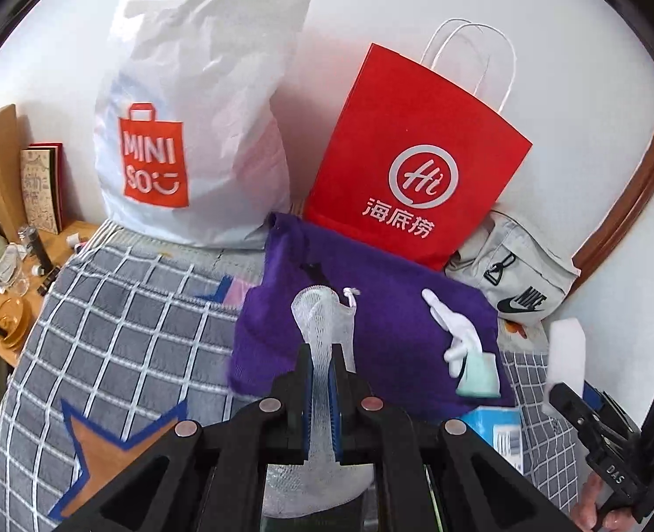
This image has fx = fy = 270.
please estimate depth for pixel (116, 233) 26.4 cm
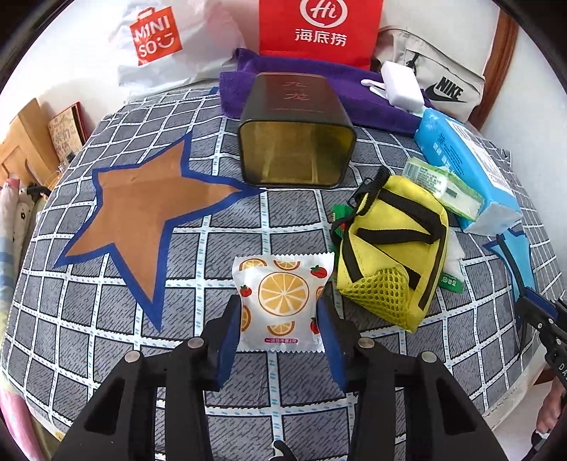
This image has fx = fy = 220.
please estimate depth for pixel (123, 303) 11.7 cm
